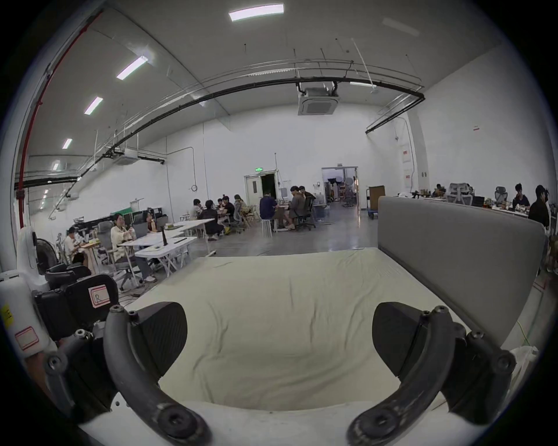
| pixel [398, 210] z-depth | 1.07 m |
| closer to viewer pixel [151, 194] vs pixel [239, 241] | Pixel [239, 241] |
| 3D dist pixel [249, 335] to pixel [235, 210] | 4.71 m |
